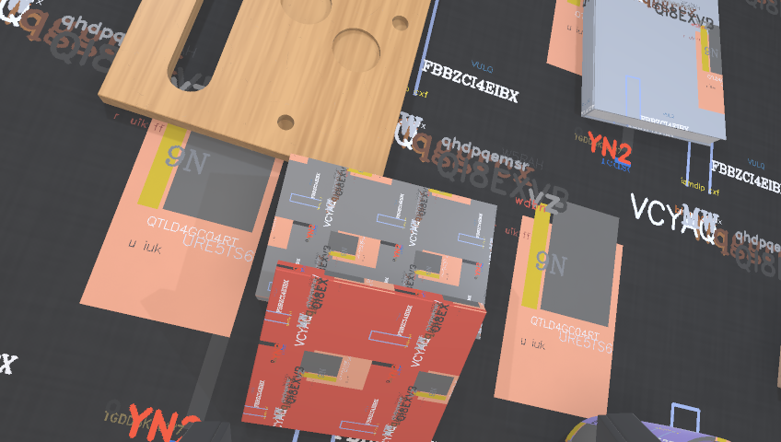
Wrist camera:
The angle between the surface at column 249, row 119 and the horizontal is 0 deg.
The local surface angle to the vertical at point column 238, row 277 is 90 deg.
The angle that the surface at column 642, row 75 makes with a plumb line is 90 deg.
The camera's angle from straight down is 18 deg.
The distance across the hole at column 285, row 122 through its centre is 1 cm.
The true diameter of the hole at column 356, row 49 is 4 cm.
